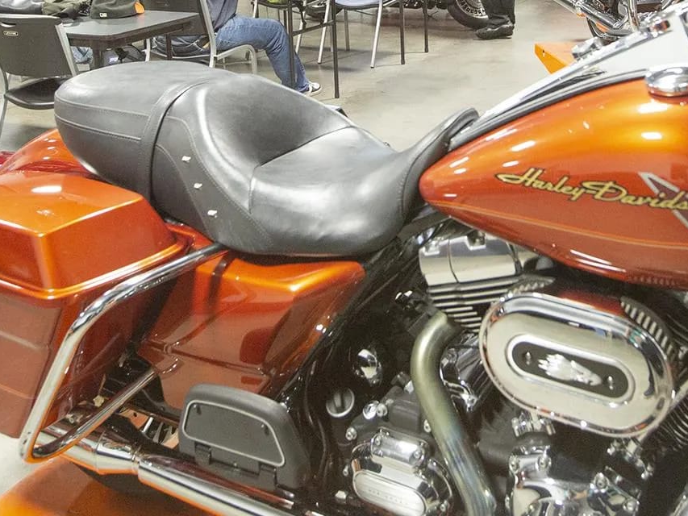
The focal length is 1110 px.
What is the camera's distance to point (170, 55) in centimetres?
507

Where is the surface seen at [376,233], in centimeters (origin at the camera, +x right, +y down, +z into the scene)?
(4, -3, 152)

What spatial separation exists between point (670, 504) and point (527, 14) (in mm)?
7491

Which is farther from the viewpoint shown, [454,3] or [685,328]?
[454,3]

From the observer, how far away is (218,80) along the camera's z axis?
1827 mm

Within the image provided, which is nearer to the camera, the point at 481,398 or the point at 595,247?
the point at 595,247

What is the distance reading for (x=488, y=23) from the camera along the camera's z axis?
25.1 ft

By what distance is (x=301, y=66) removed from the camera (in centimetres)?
606

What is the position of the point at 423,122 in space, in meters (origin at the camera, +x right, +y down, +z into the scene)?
(0.37, -0.63, 5.17)

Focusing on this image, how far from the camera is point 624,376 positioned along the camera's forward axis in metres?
1.28

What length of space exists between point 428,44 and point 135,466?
5.96m

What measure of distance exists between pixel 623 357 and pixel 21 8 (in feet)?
13.0

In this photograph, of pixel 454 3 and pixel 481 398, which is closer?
pixel 481 398

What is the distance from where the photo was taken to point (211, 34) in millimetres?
5075

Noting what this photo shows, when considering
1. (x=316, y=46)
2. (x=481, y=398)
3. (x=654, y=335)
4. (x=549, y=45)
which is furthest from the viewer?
(x=316, y=46)

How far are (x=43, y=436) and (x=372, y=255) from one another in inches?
25.3

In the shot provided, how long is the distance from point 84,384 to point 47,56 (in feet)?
9.03

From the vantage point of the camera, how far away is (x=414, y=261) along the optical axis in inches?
65.3

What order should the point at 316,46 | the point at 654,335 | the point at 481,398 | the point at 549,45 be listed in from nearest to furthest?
1. the point at 654,335
2. the point at 481,398
3. the point at 549,45
4. the point at 316,46

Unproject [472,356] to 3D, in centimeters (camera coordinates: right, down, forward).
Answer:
(18, 14, 159)

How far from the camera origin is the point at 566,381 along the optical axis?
1.32 metres

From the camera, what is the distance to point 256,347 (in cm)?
166

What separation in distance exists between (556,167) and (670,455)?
0.47m
